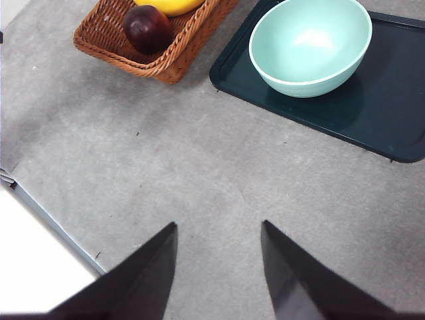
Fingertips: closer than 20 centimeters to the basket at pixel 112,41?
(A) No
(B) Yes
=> A
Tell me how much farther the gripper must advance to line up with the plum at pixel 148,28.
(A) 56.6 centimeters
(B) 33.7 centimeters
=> B
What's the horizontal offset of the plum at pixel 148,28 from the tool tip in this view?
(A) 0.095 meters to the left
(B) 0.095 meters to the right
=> A
